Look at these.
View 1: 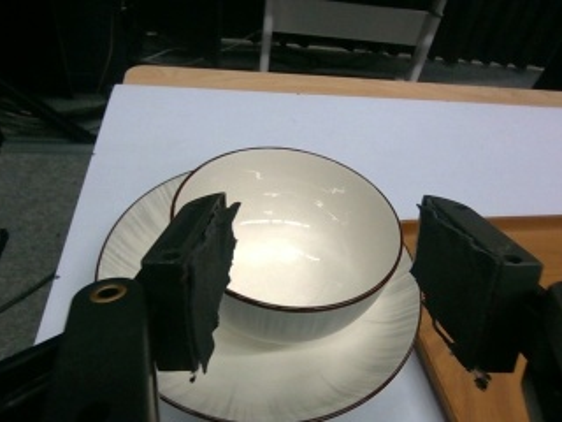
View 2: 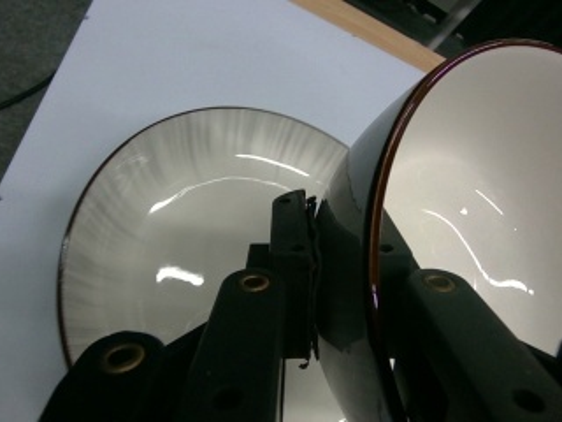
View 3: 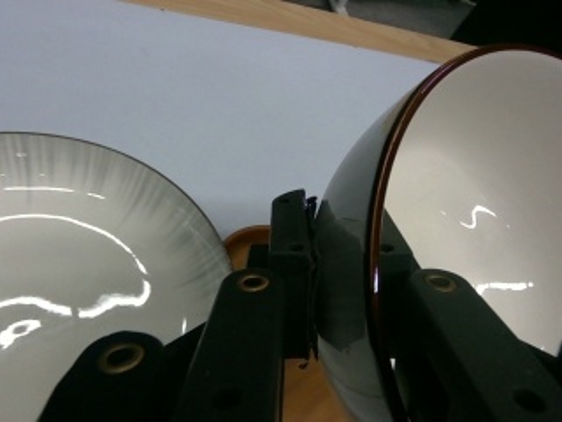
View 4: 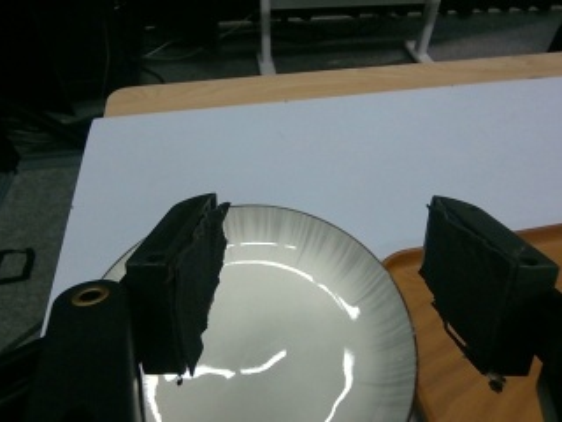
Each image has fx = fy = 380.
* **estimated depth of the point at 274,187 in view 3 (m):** 0.265
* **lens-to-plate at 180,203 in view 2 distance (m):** 0.183
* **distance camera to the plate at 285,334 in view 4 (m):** 0.229
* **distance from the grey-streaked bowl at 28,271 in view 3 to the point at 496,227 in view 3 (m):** 0.216
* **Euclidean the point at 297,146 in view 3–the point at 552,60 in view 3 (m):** 0.194
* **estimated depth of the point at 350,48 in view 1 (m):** 2.193
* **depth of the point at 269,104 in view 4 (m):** 0.410
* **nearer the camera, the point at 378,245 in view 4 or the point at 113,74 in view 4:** point at 378,245 in view 4
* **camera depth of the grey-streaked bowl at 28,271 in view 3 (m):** 0.181
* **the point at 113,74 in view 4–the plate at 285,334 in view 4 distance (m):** 1.355
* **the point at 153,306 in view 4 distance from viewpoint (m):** 0.072
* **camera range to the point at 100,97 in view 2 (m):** 0.200
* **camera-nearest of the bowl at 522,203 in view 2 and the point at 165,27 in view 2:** bowl at 522,203 in view 2
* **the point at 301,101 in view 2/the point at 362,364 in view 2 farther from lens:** point at 301,101 in view 2
